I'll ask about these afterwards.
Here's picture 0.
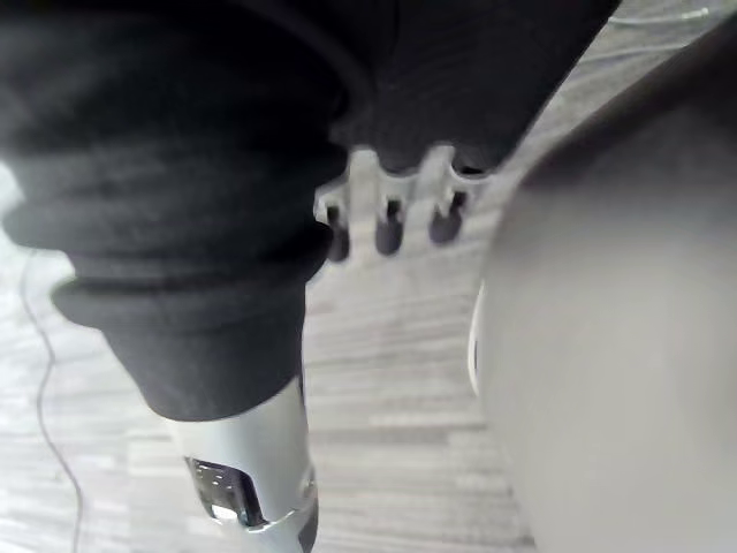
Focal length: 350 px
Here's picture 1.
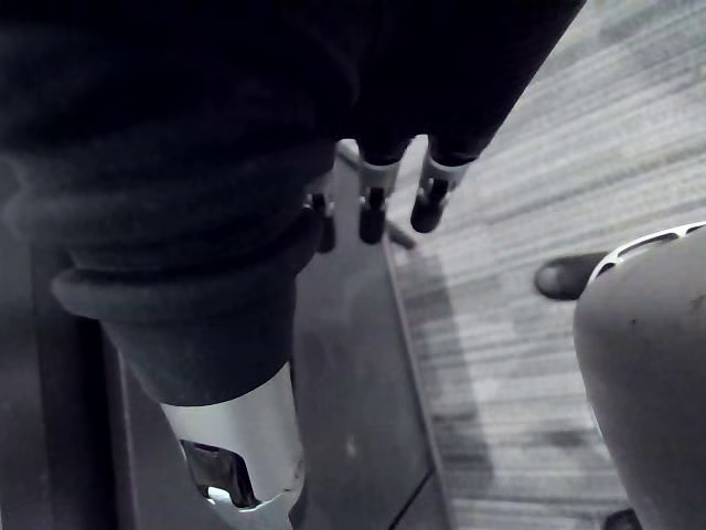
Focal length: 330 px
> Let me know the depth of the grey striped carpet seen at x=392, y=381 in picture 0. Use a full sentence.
The grey striped carpet seen at x=392, y=381 in picture 0 lies at roughly 66.5 centimetres from the camera.
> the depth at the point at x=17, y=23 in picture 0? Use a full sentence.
The point at x=17, y=23 in picture 0 is at a depth of 3.5 centimetres.
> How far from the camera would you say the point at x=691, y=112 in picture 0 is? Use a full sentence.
The distance from the camera to the point at x=691, y=112 in picture 0 is 9.6 centimetres.
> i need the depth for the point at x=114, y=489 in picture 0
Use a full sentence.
In camera coordinates, the point at x=114, y=489 in picture 0 has a depth of 101.4 centimetres.
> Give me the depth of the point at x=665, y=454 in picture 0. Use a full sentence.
From the lens, the point at x=665, y=454 in picture 0 is about 10.2 centimetres away.
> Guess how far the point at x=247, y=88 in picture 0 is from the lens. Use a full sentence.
In camera coordinates, the point at x=247, y=88 in picture 0 has a depth of 4.7 centimetres.
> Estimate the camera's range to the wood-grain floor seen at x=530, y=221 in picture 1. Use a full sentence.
The distance between the lens and the wood-grain floor seen at x=530, y=221 in picture 1 is 55.7 centimetres.
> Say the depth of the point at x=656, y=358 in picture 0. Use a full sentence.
The point at x=656, y=358 in picture 0 appears at a camera distance of 10.1 centimetres.
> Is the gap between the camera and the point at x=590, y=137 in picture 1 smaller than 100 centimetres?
Yes
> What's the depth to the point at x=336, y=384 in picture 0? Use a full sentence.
The depth of the point at x=336, y=384 in picture 0 is 71.7 centimetres.
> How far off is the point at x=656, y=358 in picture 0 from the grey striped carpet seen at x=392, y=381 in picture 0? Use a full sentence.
Measured in 3D, the distance from the grey striped carpet seen at x=392, y=381 in picture 0 to the point at x=656, y=358 in picture 0 is 58.5 centimetres.
